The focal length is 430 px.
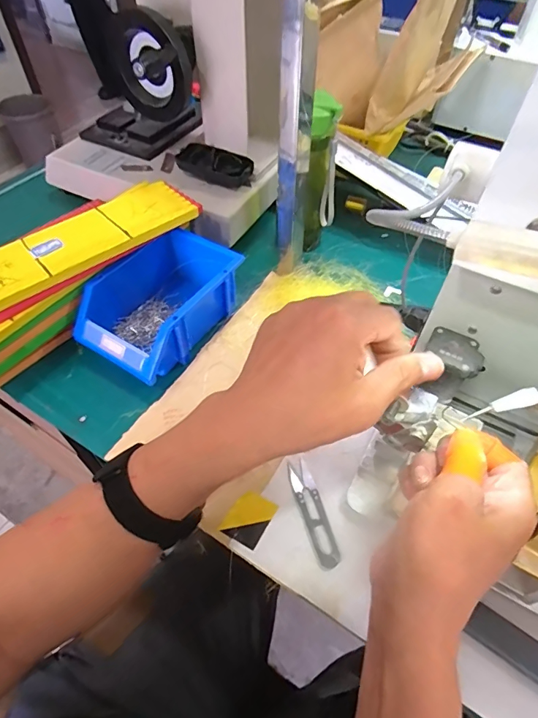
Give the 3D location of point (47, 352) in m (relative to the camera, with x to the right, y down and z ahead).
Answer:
(-0.272, -0.009, 0.522)

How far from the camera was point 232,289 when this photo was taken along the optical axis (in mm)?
517

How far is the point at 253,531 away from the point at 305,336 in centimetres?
22.4

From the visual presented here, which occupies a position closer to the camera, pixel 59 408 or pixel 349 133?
pixel 59 408

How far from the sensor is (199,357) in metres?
0.507

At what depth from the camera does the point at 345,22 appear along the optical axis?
1.894 feet

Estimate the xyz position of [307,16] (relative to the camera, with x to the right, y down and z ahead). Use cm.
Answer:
(3.2, -28.3, 35.2)

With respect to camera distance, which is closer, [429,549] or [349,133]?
[429,549]

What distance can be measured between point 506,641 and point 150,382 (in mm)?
398

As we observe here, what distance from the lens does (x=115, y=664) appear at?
1.525ft

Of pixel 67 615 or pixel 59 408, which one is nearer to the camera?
pixel 67 615

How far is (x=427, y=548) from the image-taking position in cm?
22.8

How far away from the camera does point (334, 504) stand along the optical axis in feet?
1.329

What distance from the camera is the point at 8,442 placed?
4.419 ft

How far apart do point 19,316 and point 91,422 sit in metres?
0.135

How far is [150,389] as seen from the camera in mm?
489

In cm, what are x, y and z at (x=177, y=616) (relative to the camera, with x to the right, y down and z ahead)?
(-10.6, 30.0, 49.5)

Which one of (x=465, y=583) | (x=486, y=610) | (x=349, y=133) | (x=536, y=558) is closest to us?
(x=465, y=583)

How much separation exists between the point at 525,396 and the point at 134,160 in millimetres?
663

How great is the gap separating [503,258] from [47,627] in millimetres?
341

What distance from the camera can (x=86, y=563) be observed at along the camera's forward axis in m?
0.273

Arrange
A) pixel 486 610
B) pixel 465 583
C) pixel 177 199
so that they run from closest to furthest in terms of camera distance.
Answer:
pixel 465 583 < pixel 486 610 < pixel 177 199

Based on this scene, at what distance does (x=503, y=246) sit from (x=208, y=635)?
53.4 centimetres
